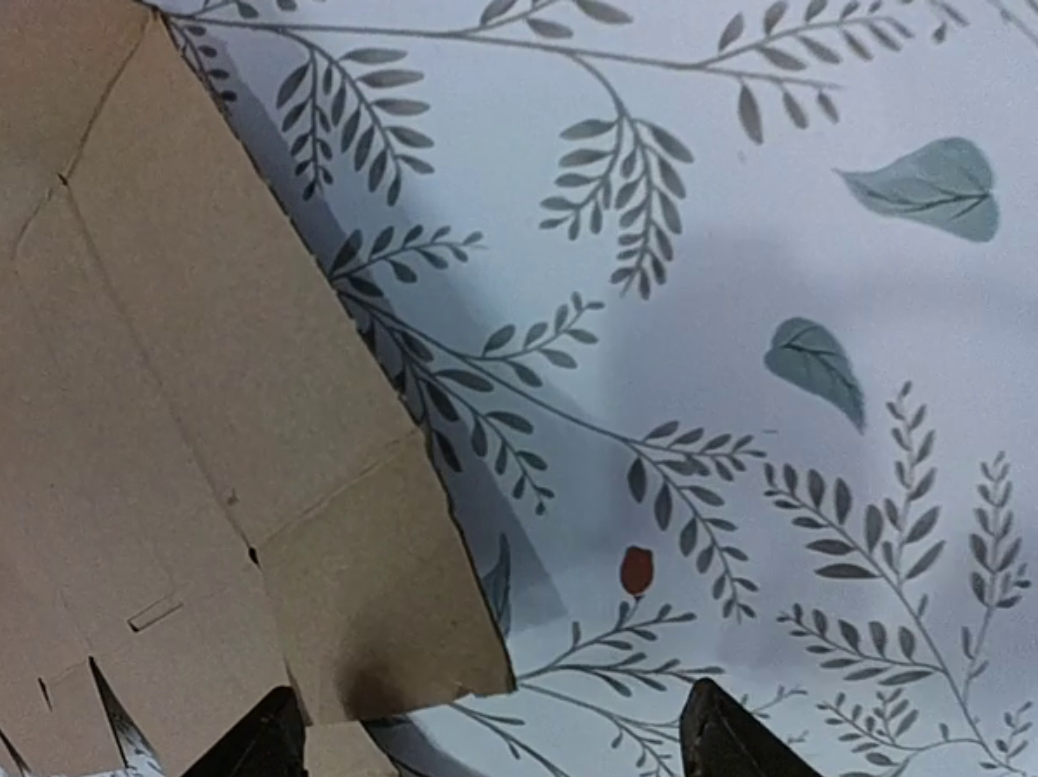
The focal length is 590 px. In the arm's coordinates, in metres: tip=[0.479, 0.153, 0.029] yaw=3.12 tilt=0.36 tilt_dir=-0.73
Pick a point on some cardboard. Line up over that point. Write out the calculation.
Cardboard: at (188, 502)
Where the gripper would land: (520, 651)
Offset right in the image ≈ -0.079 m
Offset up in the image ≈ 0.026 m
Image right, in the arm's axes = (cos(yaw), sin(yaw)) = (cos(3.12), sin(3.12)) = (-1.000, 0.022)
Image up, in the arm's axes = (-sin(yaw), cos(yaw)) = (-0.022, -1.000)
Move = offset right × image right + offset up × image up = -0.079 × (-1.000, 0.022) + 0.026 × (-0.022, -1.000) = (0.078, -0.028) m
Goal = tip + move = (0.479, 0.153) + (0.078, -0.028) = (0.557, 0.125) m
Distance to move = √(0.078² + (-0.028)²) = 0.083 m
Lined up before the move (within 0.02 m)? 0.083 ≥ 0.02, so no
